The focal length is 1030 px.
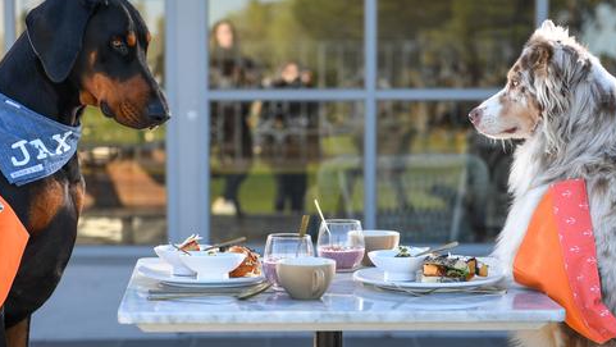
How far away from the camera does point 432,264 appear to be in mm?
2601

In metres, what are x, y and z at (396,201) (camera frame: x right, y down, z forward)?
(0.58, 0.19, 6.77)

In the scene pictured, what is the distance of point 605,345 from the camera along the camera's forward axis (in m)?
2.60

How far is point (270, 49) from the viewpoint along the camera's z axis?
8.73m

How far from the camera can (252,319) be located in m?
2.34

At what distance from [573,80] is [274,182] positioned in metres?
4.97

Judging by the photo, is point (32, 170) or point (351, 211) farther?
point (351, 211)

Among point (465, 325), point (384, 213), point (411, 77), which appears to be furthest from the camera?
point (411, 77)

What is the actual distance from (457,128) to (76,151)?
522cm

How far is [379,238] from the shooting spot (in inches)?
117

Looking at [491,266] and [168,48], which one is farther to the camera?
[168,48]

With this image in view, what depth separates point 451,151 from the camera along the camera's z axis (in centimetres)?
776

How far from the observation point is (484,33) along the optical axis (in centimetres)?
956

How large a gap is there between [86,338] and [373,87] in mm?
2105

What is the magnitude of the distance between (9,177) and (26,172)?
1.6 inches

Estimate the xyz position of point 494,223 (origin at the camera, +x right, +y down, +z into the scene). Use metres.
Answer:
(1.28, 0.34, 7.02)

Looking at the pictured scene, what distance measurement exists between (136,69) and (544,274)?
1.18m

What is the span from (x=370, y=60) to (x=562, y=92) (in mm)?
3118

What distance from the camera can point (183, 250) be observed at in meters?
2.69

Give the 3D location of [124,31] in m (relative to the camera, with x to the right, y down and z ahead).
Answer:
(-0.48, -0.37, 2.72)

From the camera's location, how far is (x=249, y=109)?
662cm

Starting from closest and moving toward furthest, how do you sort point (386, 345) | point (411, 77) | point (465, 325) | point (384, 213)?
point (465, 325), point (386, 345), point (384, 213), point (411, 77)

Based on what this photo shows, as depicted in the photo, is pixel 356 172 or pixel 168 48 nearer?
pixel 168 48
